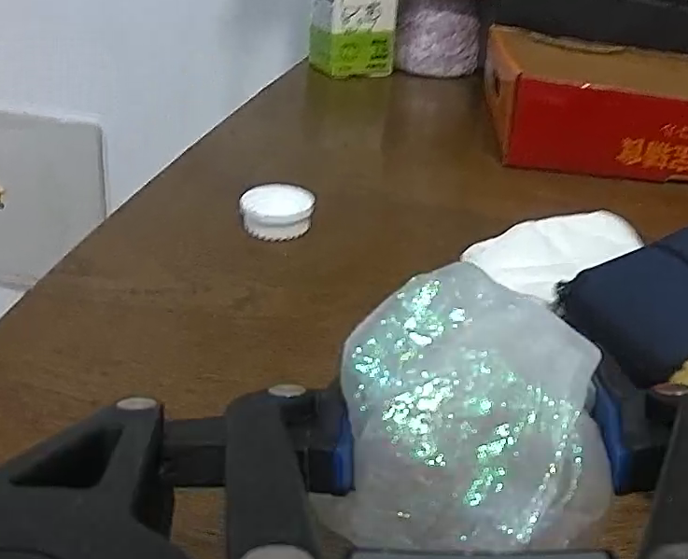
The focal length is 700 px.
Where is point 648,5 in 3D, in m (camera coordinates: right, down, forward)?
(0.324, -0.296, 0.659)

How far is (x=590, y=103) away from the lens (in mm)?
481

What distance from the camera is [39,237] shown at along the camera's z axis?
114.5cm

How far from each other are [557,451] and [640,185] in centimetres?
44.5

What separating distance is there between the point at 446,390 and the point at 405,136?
473 mm

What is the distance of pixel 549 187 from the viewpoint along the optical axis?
1.611ft

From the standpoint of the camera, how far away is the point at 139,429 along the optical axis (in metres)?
0.10

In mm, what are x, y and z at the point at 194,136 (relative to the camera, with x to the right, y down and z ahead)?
(-224, -202, 996)

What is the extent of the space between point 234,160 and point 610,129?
0.28m

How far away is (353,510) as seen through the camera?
0.12 metres

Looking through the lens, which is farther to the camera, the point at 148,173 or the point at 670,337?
the point at 148,173

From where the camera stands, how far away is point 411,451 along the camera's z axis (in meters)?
0.12

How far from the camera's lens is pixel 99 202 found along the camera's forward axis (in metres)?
1.08

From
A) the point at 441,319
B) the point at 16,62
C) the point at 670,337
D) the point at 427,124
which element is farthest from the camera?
the point at 16,62

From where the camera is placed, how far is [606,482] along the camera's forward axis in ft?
0.38

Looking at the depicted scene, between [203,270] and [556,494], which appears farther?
[203,270]

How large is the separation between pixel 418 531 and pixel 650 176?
0.47 metres

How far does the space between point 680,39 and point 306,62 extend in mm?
428

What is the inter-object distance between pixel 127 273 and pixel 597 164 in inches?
13.98

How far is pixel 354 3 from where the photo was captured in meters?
0.69

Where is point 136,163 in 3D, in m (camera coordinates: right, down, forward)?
(-0.326, -0.169, 1.042)

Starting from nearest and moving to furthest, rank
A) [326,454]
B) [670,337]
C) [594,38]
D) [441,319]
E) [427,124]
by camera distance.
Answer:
[326,454] < [441,319] < [670,337] < [427,124] < [594,38]

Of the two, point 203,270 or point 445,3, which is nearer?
point 203,270
